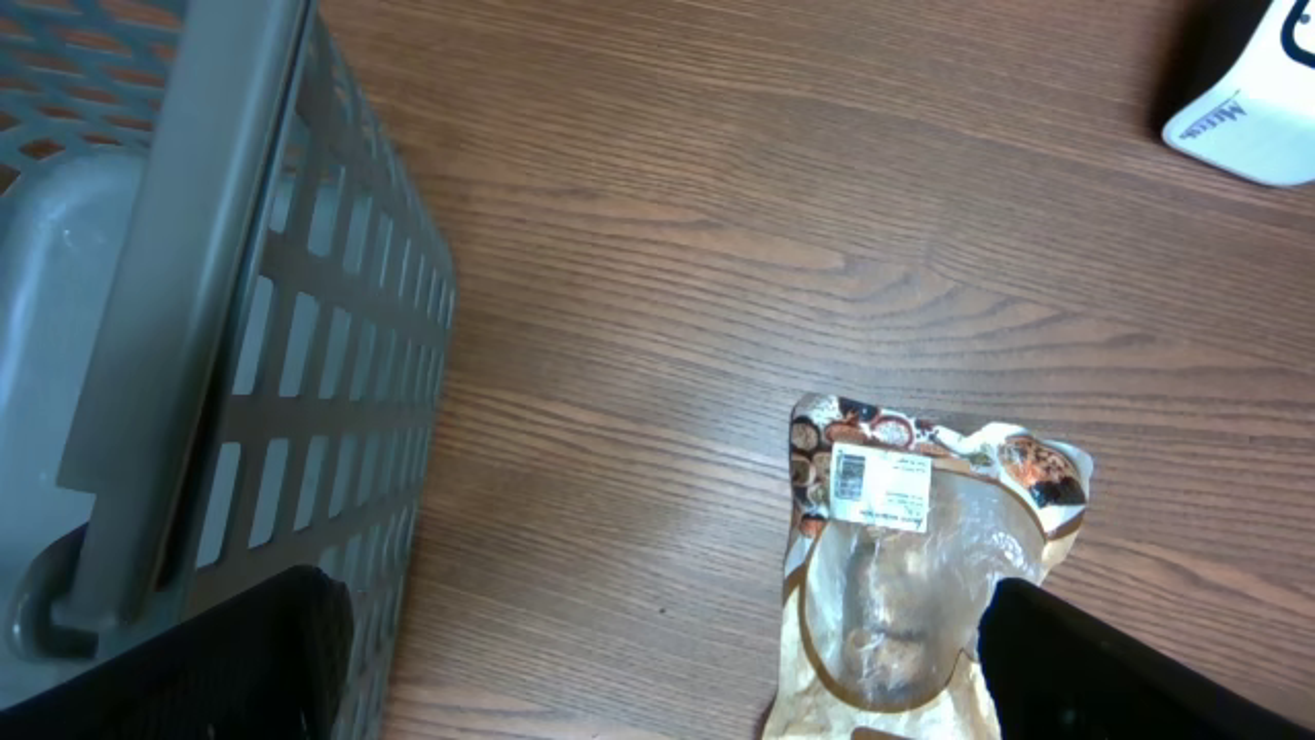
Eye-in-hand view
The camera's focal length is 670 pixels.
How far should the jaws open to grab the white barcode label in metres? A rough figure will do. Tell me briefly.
0.05 m
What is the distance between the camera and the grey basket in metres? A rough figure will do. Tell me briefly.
I'd estimate 0.11 m.
